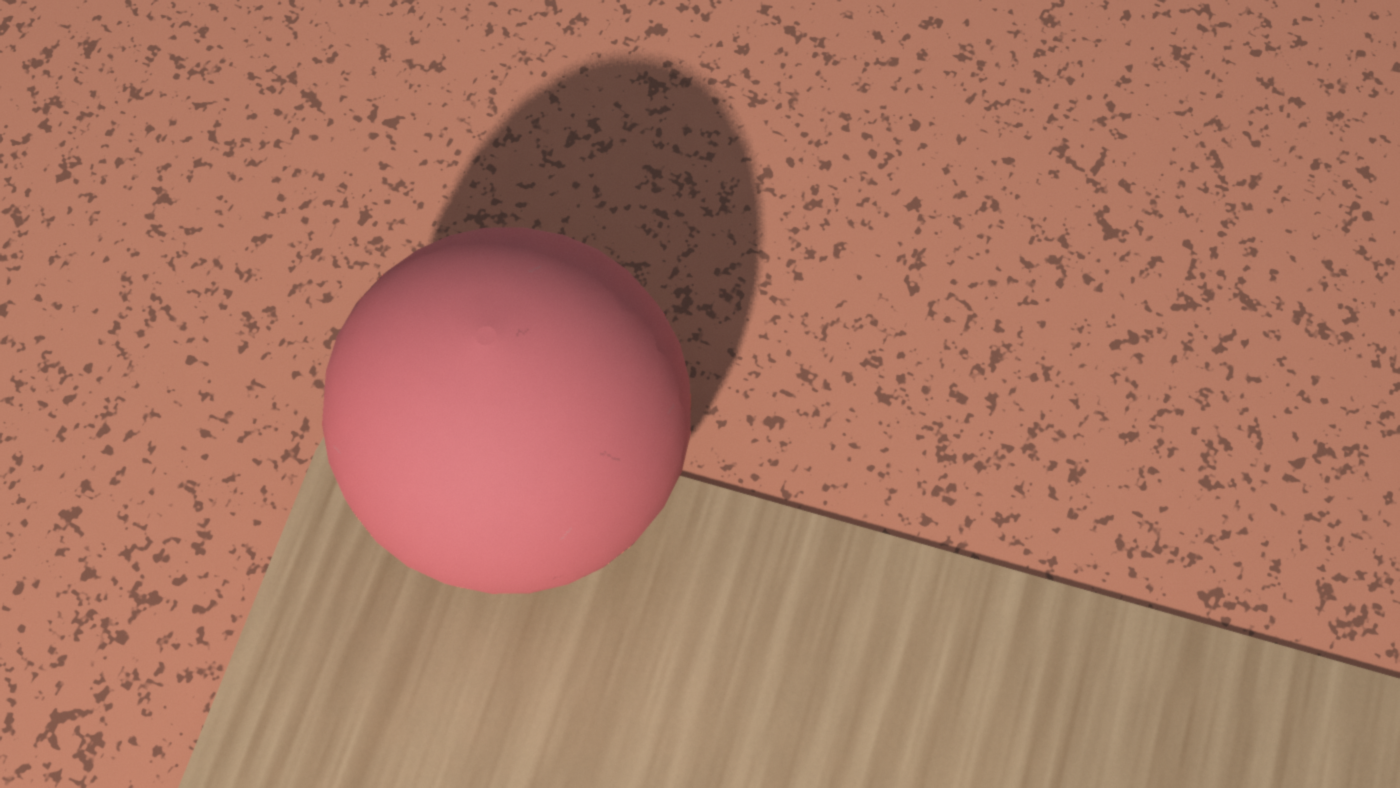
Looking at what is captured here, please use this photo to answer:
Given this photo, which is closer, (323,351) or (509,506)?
(509,506)

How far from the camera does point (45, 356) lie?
1.049ft

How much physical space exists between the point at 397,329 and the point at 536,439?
0.026m

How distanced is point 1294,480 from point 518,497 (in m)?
0.136

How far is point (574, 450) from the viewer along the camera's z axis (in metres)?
0.257

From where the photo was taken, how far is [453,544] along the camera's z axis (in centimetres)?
26.3

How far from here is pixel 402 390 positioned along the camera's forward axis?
0.257m

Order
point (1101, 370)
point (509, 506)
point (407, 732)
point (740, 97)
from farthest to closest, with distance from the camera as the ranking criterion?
1. point (740, 97)
2. point (1101, 370)
3. point (407, 732)
4. point (509, 506)

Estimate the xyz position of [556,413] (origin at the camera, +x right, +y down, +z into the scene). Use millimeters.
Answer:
(-20, 3, 256)

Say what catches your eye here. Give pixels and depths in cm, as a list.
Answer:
- ball (506, 410): 25.4 cm

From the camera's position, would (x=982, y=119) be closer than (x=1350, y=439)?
No

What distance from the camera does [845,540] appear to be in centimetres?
30.3

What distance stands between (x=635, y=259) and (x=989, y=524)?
0.256 feet

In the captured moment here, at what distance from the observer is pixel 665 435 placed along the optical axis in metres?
0.269

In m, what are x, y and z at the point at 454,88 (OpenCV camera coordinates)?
(-0.046, -0.057, 0.339)

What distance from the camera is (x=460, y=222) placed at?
32.8 centimetres

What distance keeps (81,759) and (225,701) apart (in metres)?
0.024

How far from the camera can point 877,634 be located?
0.975ft
